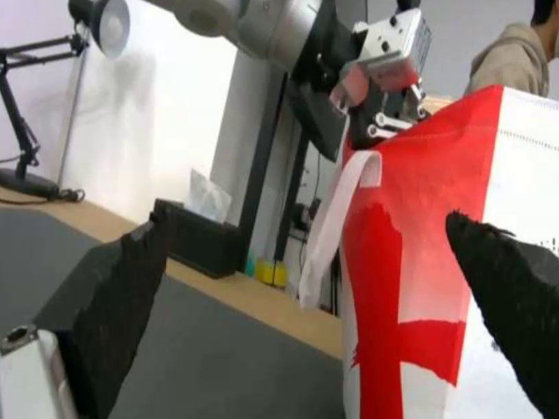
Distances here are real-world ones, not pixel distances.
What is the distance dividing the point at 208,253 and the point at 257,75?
1.824 ft

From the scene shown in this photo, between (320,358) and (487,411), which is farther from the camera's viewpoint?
(320,358)

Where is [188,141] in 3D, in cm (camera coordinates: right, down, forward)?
(-27.7, -15.6, 102.9)

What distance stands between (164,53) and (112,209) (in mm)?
413

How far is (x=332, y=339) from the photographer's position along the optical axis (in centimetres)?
68.0

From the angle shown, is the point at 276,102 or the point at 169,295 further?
the point at 276,102

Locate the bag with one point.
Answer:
[423,200]

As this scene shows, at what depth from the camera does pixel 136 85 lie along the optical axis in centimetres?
108.9

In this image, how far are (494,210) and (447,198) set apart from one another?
0.03 metres

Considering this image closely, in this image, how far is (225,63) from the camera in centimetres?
100.2

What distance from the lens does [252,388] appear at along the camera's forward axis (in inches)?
15.38

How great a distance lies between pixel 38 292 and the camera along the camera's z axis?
0.47 metres

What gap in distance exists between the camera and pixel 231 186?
1.15 m

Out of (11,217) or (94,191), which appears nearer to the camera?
(11,217)

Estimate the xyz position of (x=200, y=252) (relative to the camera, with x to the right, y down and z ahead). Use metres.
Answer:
(-0.183, 0.076, 0.781)

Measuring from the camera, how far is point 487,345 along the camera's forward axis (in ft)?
0.64

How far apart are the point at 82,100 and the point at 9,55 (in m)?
0.21

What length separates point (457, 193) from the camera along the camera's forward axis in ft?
0.67
